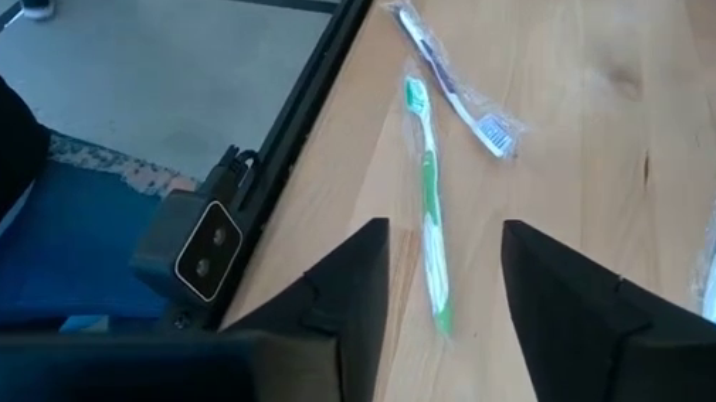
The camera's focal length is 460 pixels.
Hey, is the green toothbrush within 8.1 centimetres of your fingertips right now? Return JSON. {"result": false}
